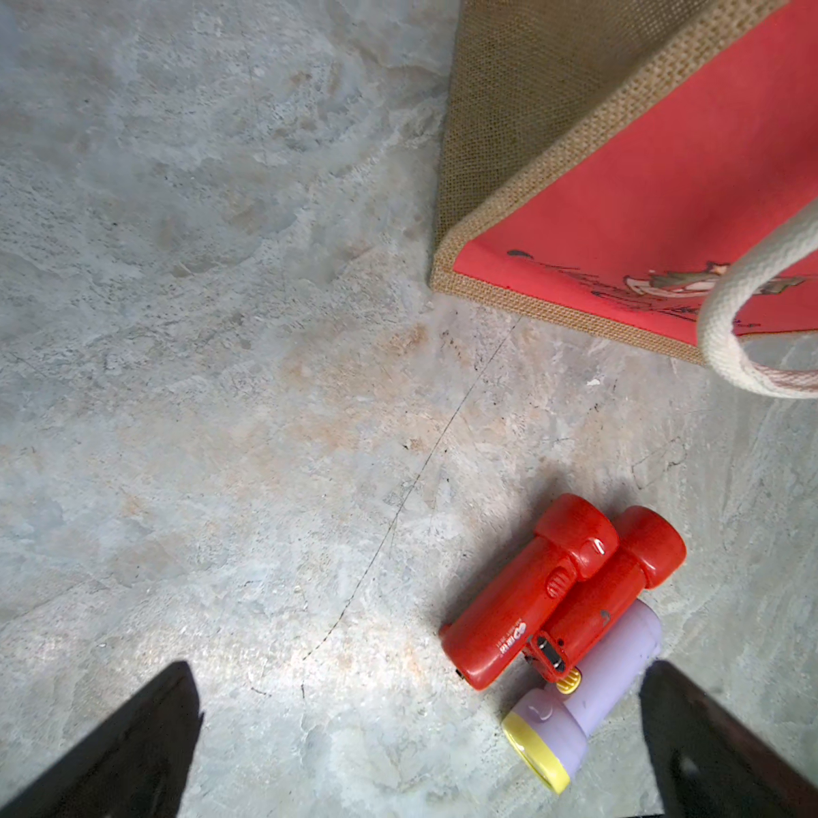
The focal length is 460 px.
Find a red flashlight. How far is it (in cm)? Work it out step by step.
Location: (572, 543)
Edges: (455, 666), (599, 511)
Apparent size = √((599 − 455)² + (666 − 511)²) = 212 px
Physical size ≈ 11.8 cm
Distance from the camera = focal length × physical size / apparent size = 460 × 11.8 / 212 = 25.6 cm
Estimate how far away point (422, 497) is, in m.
0.281
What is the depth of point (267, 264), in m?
0.251
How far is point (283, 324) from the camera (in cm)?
25.4
